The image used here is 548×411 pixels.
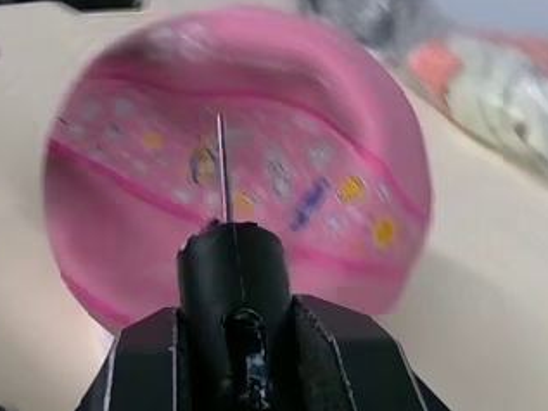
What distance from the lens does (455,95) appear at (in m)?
0.616

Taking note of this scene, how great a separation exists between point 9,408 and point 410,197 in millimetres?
193

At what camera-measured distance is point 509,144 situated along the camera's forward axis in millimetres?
577

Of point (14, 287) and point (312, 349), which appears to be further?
point (14, 287)

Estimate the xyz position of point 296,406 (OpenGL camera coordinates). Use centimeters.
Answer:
(0.3, -2.6, -8.7)

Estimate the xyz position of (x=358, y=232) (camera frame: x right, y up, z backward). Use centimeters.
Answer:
(3.0, -1.0, -25.5)

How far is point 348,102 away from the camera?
0.911 feet

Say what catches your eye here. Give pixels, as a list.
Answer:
- needle [223,171]

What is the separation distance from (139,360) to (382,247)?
0.631 feet

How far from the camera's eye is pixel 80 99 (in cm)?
31.2

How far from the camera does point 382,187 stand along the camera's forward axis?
0.263 metres

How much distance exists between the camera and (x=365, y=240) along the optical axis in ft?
0.841

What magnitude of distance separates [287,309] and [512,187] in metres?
0.486

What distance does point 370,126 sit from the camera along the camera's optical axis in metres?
0.273

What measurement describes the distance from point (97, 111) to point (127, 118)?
0.015 m

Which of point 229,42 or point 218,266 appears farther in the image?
point 229,42

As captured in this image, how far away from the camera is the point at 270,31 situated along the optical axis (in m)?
0.287

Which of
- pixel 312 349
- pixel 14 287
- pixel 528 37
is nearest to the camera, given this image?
pixel 312 349
